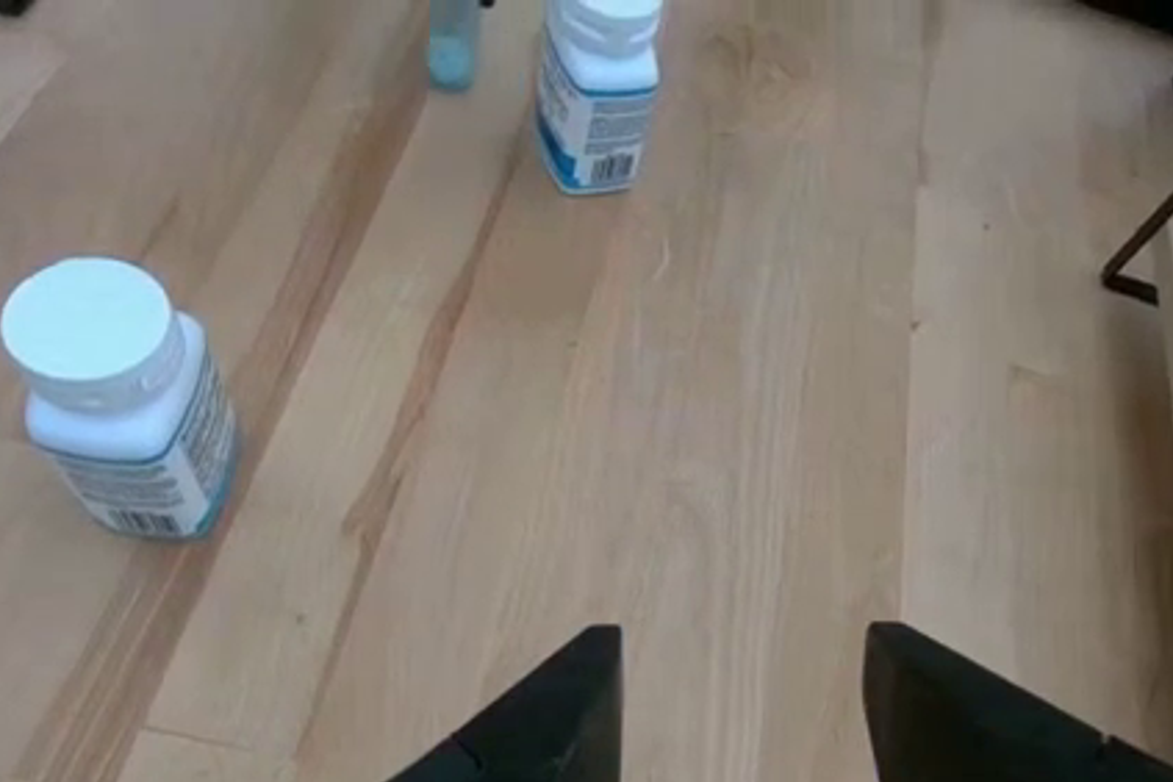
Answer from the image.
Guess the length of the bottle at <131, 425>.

My estimate is 89 mm.

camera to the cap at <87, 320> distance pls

About 226 mm.

